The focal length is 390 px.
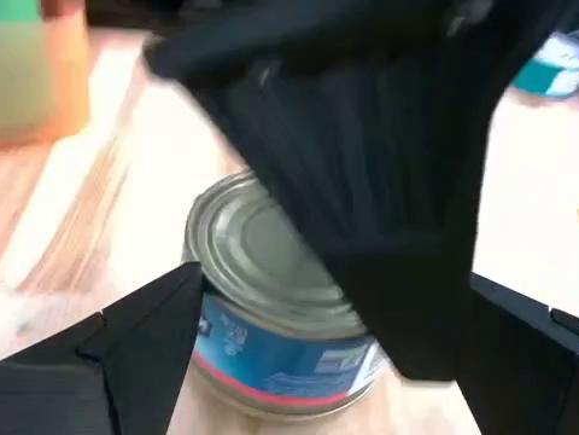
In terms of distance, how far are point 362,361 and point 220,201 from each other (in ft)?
0.205

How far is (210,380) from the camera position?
12.8 cm

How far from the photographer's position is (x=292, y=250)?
0.366ft

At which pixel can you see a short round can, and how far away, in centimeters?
[276, 303], 10.0 centimeters

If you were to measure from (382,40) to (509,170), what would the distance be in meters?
0.256

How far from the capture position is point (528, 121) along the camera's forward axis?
32.3cm

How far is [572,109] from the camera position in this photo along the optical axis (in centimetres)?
35.2

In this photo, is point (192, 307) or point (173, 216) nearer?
point (192, 307)

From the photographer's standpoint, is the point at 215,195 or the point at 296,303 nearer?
the point at 296,303

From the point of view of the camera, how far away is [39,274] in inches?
6.40

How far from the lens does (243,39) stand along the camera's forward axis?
47mm

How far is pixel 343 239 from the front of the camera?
0.224ft

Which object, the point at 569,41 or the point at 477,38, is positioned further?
the point at 569,41

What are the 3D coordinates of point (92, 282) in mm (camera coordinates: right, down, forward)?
(-83, 27, 164)

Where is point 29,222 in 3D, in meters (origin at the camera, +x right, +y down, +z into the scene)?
(-0.122, 0.003, 0.182)

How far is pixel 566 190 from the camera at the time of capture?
0.258 m

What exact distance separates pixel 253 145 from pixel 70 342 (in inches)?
1.71

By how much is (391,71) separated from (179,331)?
0.226ft

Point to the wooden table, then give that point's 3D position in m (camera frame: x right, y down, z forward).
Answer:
(11, 255), at (-0.121, 0.017, 0.167)
